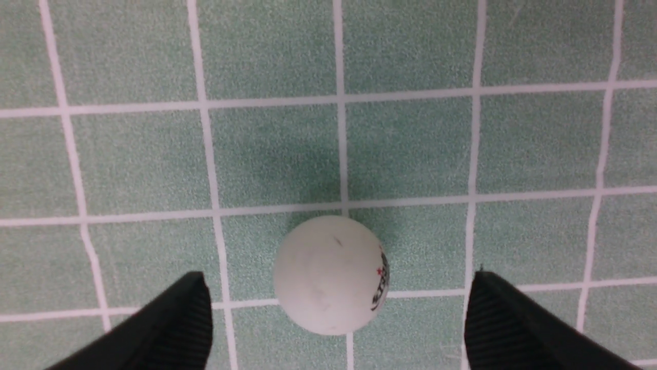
Operator: will need to grip the ball at 331,271, how wide is it
In centimetres, please. A rough figure will do. Digits only.
Robot: 4
Operator: Tell me the distance between the camera and the ball at 331,271. In centimetres, please. A rough figure will do. Digits only.
Robot: 14
